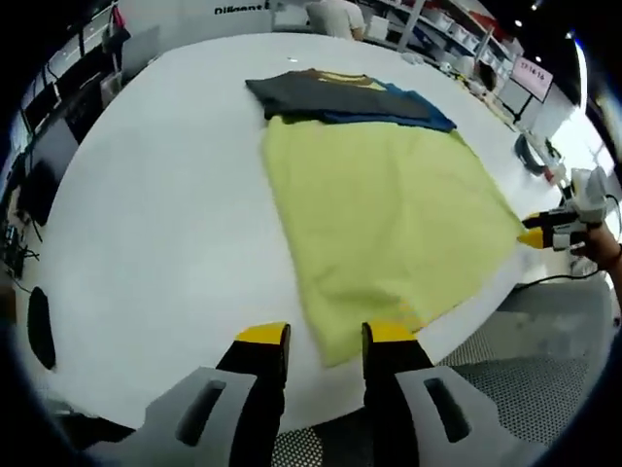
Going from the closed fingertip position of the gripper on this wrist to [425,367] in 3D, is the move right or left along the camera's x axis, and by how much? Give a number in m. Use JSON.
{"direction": "right", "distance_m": 0.041}

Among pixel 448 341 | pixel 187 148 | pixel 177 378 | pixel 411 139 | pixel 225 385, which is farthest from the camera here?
pixel 411 139

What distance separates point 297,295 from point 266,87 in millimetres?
294

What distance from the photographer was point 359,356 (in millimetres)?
118

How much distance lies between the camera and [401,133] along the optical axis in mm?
246

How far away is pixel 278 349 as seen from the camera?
8.1 centimetres

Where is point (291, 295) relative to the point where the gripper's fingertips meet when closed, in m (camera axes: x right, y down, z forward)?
(-0.014, -0.009, 0.008)

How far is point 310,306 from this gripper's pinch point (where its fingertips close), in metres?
0.005

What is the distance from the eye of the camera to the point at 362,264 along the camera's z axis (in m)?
0.148

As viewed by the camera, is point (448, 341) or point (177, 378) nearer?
point (177, 378)

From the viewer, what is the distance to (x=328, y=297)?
133 millimetres

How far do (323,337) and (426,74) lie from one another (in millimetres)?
999

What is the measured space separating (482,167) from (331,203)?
1.043 ft

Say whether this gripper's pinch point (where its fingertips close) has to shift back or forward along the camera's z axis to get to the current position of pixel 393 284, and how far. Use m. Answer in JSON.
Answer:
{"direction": "forward", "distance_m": 0.020}

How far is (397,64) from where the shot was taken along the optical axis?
53.7 cm

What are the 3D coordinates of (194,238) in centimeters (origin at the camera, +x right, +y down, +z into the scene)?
(-9.2, 0.4, 13.9)

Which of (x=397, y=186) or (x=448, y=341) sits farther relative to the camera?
(x=397, y=186)

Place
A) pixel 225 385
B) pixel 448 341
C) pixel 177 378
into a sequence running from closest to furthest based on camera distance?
1. pixel 225 385
2. pixel 177 378
3. pixel 448 341

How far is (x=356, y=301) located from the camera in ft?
0.442

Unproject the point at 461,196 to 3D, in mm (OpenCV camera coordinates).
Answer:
(184, -47, 211)

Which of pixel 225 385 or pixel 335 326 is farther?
pixel 335 326

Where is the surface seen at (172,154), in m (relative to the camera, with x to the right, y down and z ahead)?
(-0.157, -0.087, 0.174)

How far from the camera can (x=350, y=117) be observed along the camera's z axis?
9.31 inches

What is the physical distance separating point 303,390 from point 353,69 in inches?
22.33

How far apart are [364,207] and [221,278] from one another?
127 mm

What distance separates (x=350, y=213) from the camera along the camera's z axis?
166 millimetres

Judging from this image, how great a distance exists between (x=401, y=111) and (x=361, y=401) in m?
0.377
